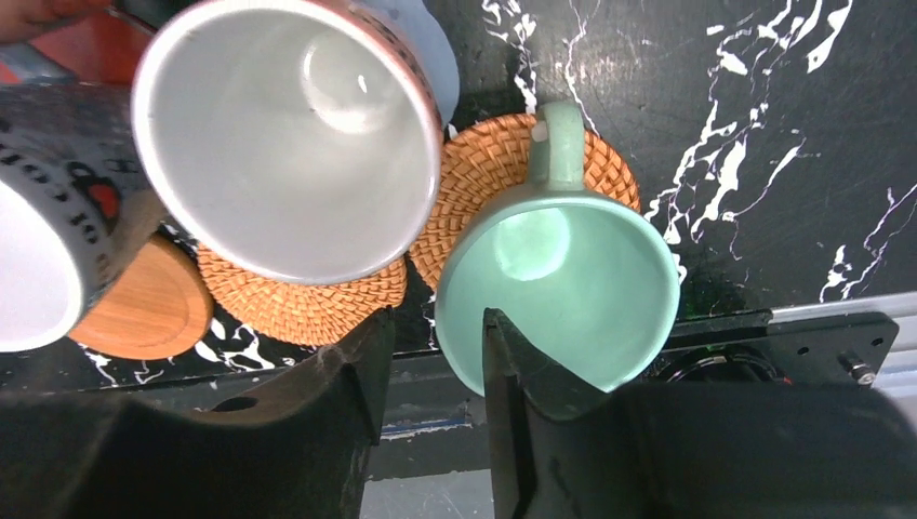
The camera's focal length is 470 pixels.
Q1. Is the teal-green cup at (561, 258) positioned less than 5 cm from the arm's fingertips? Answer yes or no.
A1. No.

